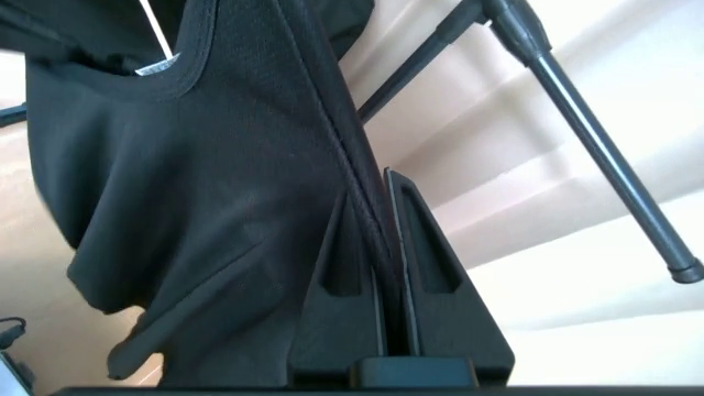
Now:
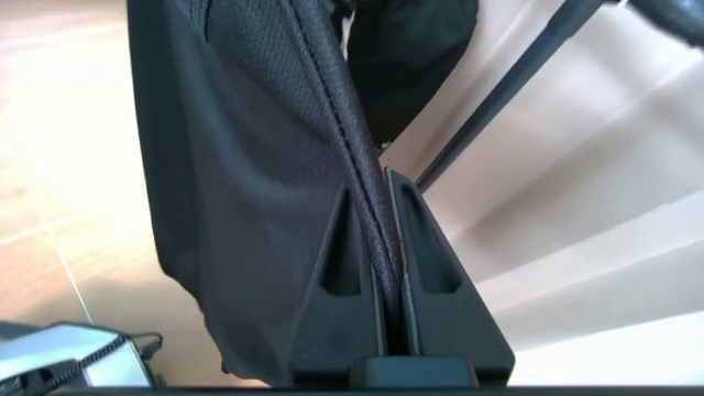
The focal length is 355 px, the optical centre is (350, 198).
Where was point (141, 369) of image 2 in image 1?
[0, 359]
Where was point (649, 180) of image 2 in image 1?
[496, 155]
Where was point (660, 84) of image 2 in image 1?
[504, 82]
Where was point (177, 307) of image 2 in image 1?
[39, 286]
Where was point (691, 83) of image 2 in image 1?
[525, 82]
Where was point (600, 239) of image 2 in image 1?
[460, 200]
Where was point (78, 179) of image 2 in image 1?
out of view
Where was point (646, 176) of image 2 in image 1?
[494, 151]
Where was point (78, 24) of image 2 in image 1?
out of view
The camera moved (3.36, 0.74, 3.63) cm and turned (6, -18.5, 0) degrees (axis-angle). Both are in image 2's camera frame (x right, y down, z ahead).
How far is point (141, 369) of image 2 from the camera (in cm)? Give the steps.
In image 1: (0, 359)
Lens distortion: too large to triangulate
Depth ~ 76.3 cm
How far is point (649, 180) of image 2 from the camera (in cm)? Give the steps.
In image 1: (496, 155)
Lens distortion: small
Corrected for the turn = (496, 155) rotated by (-6, 18.5, 0) degrees = (655, 187)
Disparity in y = 187 - 180 = 7 px, too small to triangulate
Depth ~ 46.1 cm
